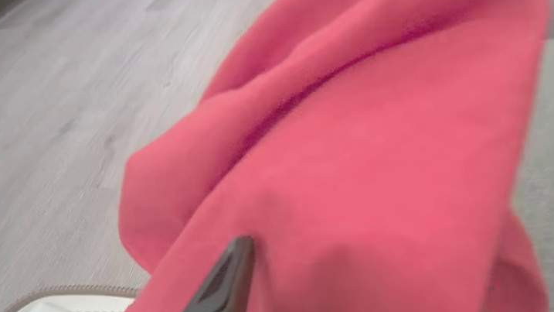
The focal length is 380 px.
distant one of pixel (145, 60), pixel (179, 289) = Pixel (145, 60).
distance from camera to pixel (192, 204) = 13.2 cm.
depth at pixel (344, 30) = 9.3 cm.
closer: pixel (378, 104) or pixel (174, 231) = Pixel (378, 104).
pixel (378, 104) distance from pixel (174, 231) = 9.4 cm.
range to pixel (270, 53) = 12.0 cm.
